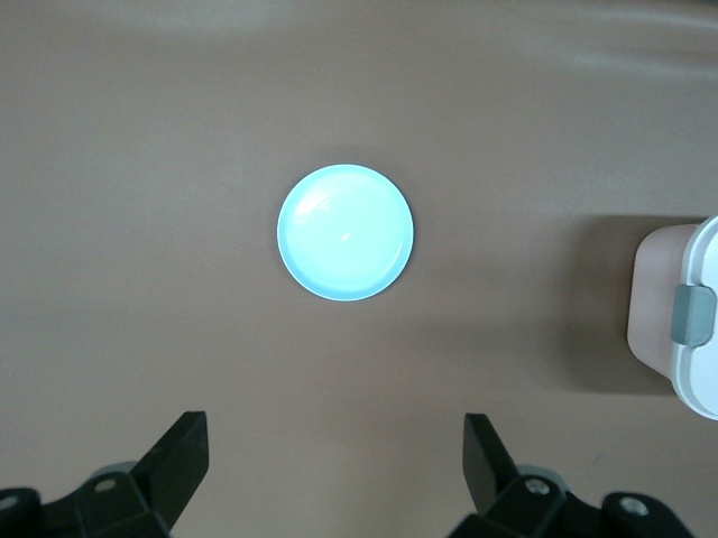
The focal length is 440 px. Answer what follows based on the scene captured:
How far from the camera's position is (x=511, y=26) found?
57.9 centimetres

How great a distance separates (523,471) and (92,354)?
2.180ft

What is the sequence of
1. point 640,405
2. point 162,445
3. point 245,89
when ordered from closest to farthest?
point 162,445 < point 245,89 < point 640,405

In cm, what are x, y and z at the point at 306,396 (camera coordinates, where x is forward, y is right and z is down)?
(64.0, -8.2, 18.0)

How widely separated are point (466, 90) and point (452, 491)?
1.910 ft

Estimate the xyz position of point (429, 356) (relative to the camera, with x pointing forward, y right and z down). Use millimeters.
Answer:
(630, 96, 121)

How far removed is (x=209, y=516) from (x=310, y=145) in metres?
0.578

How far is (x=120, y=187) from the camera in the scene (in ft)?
2.005

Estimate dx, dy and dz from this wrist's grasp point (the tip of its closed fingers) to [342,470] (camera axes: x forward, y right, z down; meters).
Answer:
(0.487, -0.020, 0.233)

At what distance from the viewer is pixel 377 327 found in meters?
0.627

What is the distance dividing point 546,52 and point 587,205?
0.707 ft

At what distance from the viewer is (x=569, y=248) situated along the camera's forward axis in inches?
24.02

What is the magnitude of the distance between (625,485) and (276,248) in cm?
62.8

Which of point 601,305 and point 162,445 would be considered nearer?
point 162,445

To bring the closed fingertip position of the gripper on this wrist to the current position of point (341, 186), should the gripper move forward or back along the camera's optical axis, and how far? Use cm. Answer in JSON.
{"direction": "forward", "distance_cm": 43.5}

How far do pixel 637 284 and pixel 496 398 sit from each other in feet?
0.821

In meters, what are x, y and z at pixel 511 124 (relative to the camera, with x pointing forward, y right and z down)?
(0.592, 0.203, -0.204)

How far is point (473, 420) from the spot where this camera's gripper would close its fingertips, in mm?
53

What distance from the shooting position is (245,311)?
62.7cm

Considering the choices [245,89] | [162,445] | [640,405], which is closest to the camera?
[162,445]

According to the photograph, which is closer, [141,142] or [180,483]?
[180,483]

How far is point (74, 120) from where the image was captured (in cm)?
60.2

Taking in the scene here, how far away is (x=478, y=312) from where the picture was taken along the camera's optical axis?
0.622 metres

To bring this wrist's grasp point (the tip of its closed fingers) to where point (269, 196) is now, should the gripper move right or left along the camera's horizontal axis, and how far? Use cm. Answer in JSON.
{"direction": "left", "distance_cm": 12.0}

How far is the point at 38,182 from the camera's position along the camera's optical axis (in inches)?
24.08

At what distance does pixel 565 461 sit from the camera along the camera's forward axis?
0.645 m
